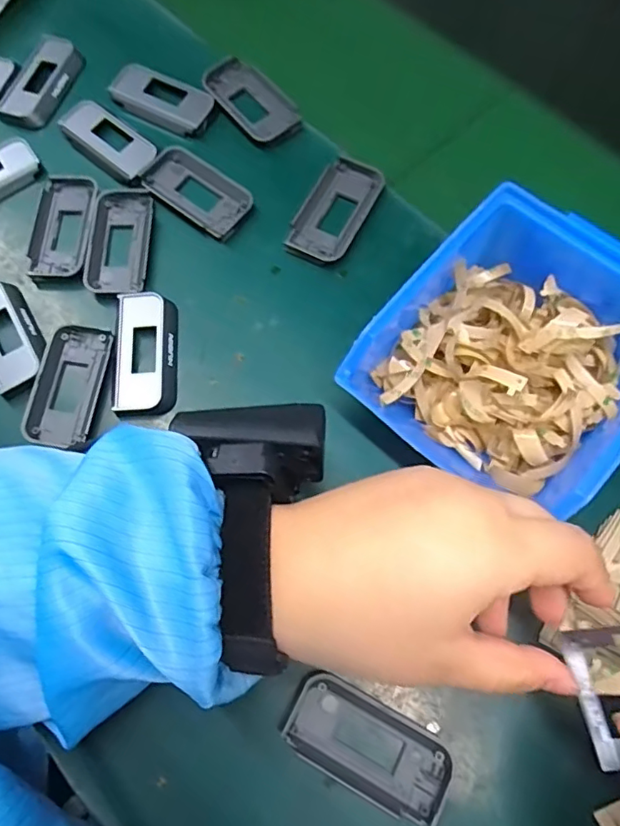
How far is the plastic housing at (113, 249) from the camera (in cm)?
35.1
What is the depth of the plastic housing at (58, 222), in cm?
35.4
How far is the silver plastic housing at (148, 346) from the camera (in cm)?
32.4
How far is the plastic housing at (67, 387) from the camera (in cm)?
32.6
